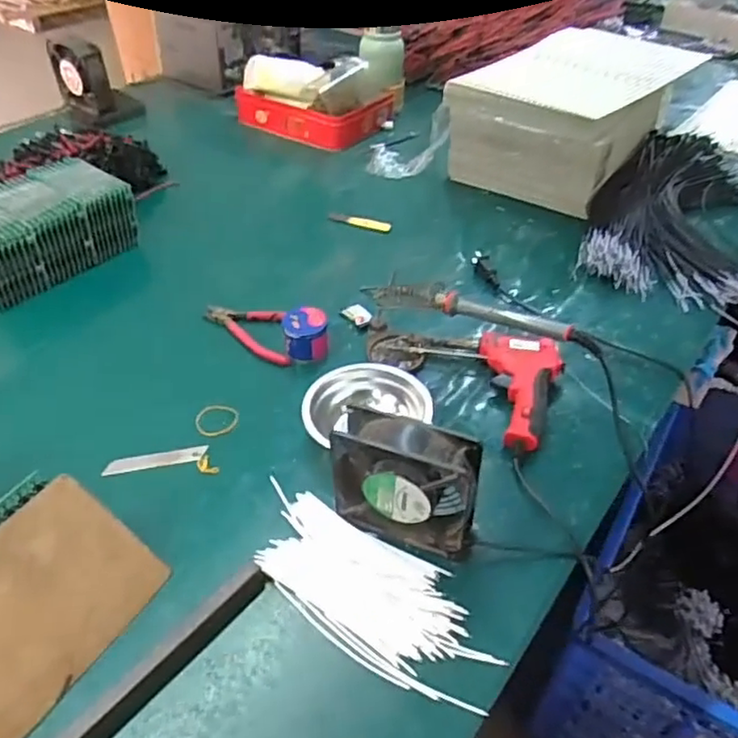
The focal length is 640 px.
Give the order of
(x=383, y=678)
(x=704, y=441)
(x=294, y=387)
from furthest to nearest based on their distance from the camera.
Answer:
(x=704, y=441)
(x=294, y=387)
(x=383, y=678)

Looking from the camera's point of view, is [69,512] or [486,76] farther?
[486,76]

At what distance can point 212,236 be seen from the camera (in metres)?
0.985

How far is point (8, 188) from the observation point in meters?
0.854

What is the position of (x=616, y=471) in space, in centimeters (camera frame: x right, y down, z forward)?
(24.4, 10.1, 63.6)

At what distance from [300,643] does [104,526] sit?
19.0 centimetres

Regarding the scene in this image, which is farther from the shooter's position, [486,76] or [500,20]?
[500,20]

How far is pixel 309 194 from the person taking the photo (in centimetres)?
115.1

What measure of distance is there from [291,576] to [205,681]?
10.4cm

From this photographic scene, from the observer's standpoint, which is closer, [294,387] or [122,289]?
[294,387]

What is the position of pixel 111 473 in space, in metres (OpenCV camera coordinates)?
(-0.254, 0.103, 0.635)

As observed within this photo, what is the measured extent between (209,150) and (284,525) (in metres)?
0.847

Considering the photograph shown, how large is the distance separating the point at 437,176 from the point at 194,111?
0.475 metres

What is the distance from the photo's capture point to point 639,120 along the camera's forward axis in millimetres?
1040

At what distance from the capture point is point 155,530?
59.1 cm

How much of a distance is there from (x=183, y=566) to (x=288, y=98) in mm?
866

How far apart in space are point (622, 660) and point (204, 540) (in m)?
0.571

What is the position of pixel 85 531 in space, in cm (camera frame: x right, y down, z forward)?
(-23.3, 13.3, 52.8)

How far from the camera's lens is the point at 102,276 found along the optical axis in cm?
87.9

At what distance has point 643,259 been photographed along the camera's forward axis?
88.4 cm

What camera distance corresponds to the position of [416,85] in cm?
136.2

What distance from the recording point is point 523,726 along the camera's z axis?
3.468 feet

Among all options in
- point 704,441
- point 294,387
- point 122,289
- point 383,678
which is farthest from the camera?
point 704,441
